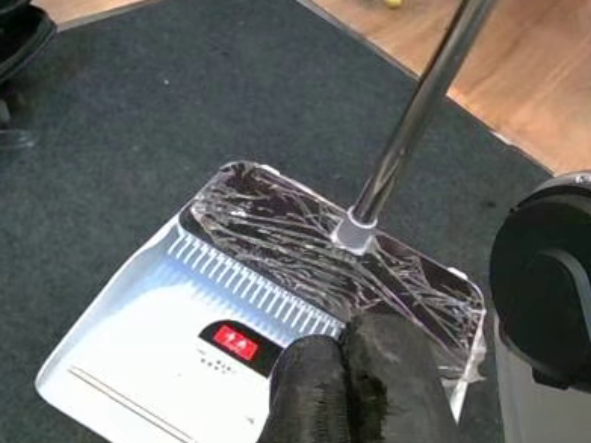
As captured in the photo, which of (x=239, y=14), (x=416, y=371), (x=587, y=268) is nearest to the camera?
(x=416, y=371)

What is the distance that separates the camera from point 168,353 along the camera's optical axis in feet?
1.419

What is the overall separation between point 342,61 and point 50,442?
56.3cm

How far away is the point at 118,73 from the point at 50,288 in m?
0.275

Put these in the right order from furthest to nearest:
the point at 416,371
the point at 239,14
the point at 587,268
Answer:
the point at 239,14
the point at 587,268
the point at 416,371

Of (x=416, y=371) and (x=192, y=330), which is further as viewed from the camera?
(x=192, y=330)

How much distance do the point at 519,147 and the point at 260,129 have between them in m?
0.343

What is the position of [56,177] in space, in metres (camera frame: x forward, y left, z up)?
(0.524, 0.202, 0.037)

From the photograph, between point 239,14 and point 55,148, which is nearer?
point 55,148

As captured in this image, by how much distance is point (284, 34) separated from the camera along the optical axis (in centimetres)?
78.3

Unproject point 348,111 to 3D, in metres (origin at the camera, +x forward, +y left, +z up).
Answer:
(0.706, -0.060, 0.126)

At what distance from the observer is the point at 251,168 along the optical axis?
48.0 centimetres

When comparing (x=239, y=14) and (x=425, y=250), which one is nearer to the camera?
(x=425, y=250)

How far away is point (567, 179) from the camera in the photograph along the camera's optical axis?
265 millimetres

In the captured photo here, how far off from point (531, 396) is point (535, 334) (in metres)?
0.045

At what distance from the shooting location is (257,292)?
419mm

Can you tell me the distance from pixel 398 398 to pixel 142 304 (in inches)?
15.95

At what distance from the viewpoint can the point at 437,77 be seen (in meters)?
0.348

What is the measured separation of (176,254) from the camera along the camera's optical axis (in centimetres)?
43.2

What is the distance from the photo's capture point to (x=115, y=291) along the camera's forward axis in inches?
17.64

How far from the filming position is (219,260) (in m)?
0.420

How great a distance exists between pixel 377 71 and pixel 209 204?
0.417m

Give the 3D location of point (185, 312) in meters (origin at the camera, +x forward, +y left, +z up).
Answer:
(0.458, 0.082, -0.068)
